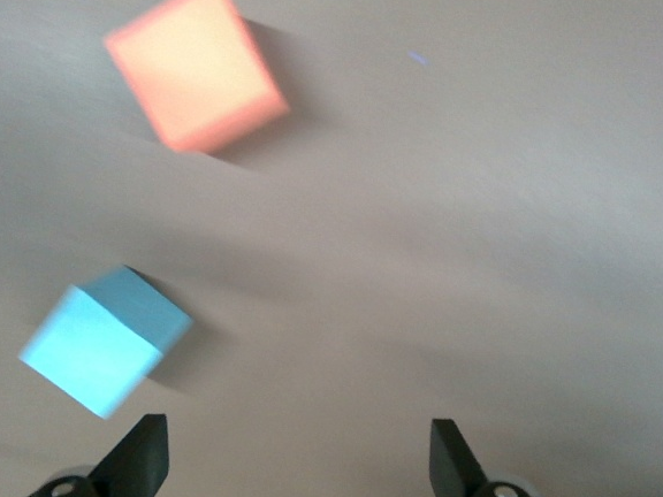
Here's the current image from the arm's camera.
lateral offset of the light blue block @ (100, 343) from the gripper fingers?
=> Just about 12 cm left.
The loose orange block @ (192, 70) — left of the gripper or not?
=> yes
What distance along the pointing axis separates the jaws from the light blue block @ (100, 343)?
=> 10 cm forward.
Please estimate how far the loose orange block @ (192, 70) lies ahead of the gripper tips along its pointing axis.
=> Approximately 7 cm.
